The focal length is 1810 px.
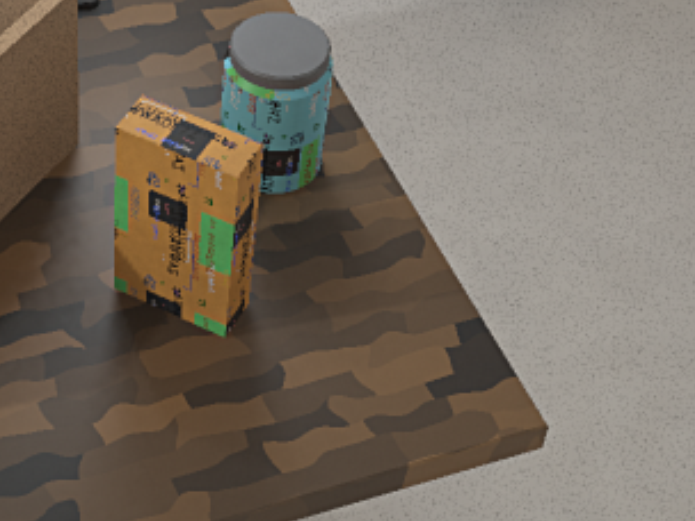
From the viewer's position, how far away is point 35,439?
1.290 m

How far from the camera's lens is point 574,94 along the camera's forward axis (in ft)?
8.807

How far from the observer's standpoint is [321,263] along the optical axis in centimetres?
142.9

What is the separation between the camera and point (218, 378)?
1344 millimetres
